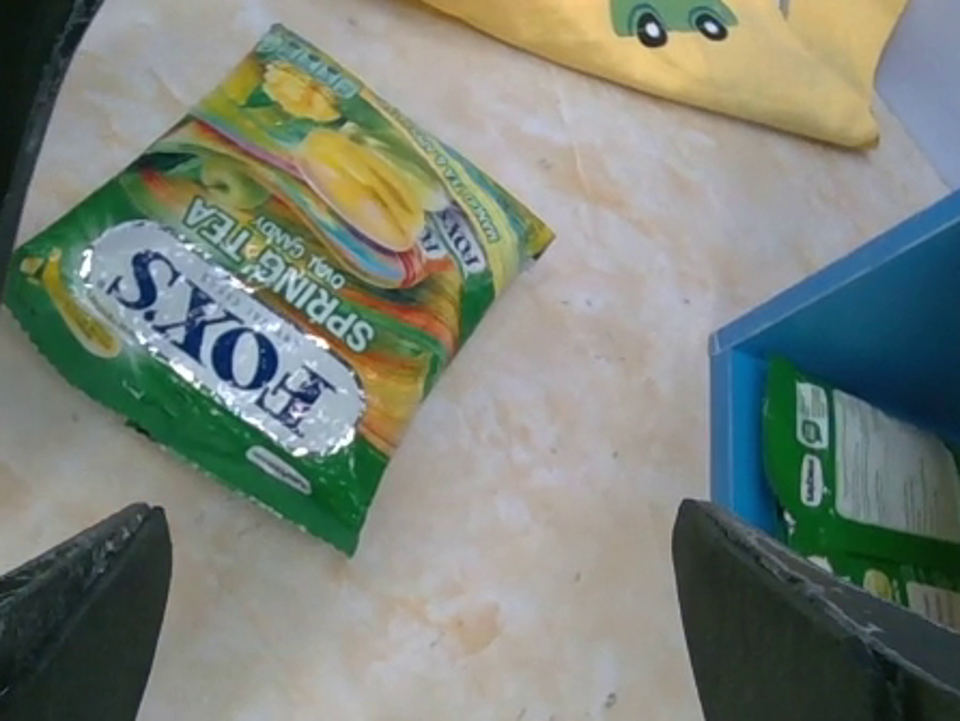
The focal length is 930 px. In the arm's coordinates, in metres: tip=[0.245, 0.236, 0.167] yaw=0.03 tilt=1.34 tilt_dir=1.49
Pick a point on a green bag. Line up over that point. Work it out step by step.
Green bag: at (870, 500)
Where the gripper would land: (196, 668)
Gap right in the image ≈ 0.257 m
Gap up in the image ≈ 0.080 m
Image right, in the arm's axes = (cos(yaw), sin(yaw)) = (cos(0.03), sin(0.03)) = (1.000, 0.030)
Image up, in the arm's axes = (-sin(yaw), cos(yaw)) = (-0.030, 1.000)
Move = gap right × image right + gap up × image up = 0.257 × (1.000, 0.030) + 0.080 × (-0.030, 1.000) = (0.255, 0.088) m
Goal = tip + move = (0.245, 0.236) + (0.255, 0.088) = (0.500, 0.324) m
Length of the move = √(0.255² + 0.088²) = 0.270 m
Lined up before the move (within 0.02 m)? 0.270 ≥ 0.02, so no
